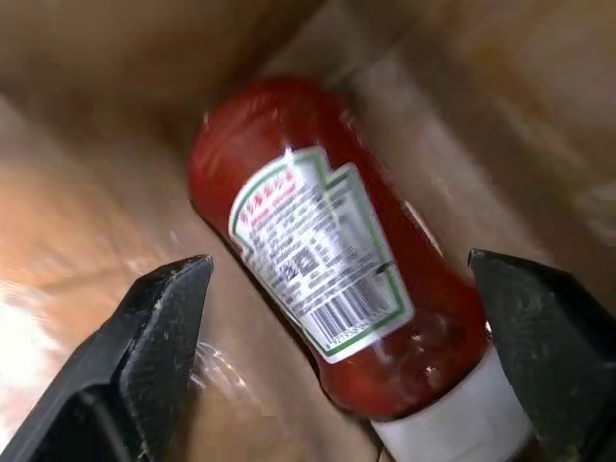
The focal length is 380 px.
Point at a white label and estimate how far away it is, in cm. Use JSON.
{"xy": [304, 225], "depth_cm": 11.3}
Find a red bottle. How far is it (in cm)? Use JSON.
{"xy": [285, 180], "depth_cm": 11.4}
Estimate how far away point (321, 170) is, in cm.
11.2
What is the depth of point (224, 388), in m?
0.114
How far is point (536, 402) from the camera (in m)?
0.075
